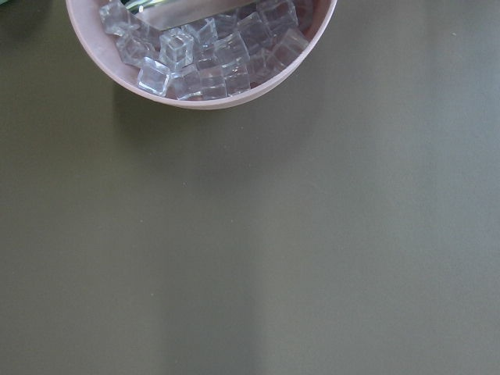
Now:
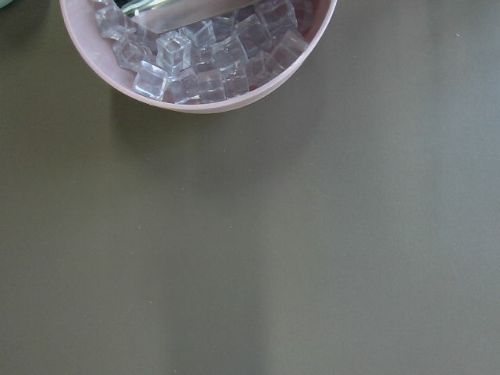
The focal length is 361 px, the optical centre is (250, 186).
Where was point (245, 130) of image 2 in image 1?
[246, 126]
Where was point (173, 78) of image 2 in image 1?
[176, 74]
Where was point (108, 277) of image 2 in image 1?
[110, 270]
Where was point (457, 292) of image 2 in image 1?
[450, 285]
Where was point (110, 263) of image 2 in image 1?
[112, 256]
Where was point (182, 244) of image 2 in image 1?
[183, 237]
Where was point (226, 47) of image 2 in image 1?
[228, 44]
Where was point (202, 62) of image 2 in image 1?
[204, 58]
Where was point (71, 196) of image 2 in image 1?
[74, 190]
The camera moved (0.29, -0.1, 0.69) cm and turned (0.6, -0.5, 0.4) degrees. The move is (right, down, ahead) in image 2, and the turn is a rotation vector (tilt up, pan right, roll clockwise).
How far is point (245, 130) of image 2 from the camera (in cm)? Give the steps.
In image 1: (246, 126)
Lens distortion: small
With the camera's turn undone = (246, 126) rotated by (-0.6, 0.5, -0.4) degrees = (249, 130)
Disparity in x = 249 - 245 = 4 px, too small to triangulate
Estimated depth ~ 33.4 cm
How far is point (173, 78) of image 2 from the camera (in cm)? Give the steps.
In image 1: (176, 74)
Lens distortion: small
With the camera's turn undone = (176, 74) rotated by (-0.6, 0.5, -0.4) degrees = (179, 79)
Disparity in x = 179 - 173 = 6 px, too small to triangulate
Estimated depth ~ 28.8 cm
